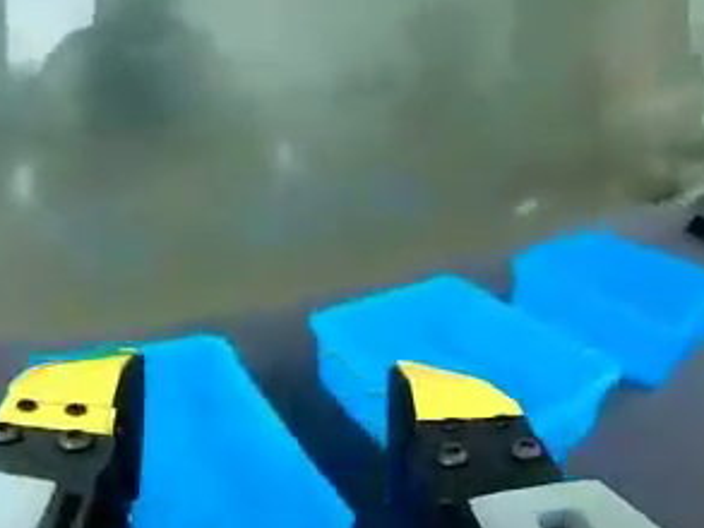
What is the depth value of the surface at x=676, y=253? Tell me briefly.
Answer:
Looks like 0.530 m.
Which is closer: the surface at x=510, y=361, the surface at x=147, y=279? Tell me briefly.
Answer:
The surface at x=510, y=361 is closer to the camera.
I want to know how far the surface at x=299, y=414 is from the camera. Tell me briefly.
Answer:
Estimated at 0.314 m.
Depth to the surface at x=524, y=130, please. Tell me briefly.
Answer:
That's 0.551 m.
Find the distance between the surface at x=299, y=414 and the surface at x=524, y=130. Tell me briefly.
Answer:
Roughly 0.410 m in a straight line.
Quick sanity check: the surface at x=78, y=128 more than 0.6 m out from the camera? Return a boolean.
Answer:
False
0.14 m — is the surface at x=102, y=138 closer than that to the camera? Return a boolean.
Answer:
False
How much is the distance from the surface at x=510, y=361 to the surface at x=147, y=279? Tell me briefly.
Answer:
My estimate is 0.287 m.
